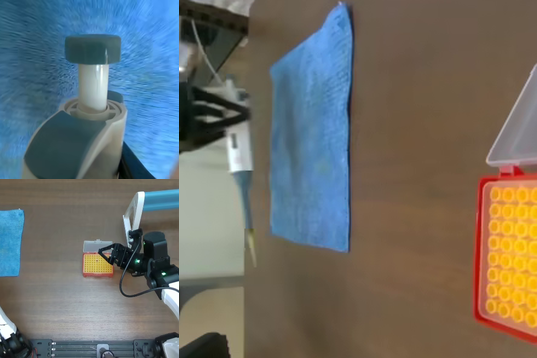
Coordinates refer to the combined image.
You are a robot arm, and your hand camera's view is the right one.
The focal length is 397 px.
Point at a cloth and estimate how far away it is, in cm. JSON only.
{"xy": [316, 130], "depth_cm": 55.9}
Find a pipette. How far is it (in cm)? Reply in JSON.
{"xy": [238, 160], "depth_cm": 55.6}
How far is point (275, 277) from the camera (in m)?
0.73
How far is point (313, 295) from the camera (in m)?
0.58
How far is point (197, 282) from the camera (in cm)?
158.6
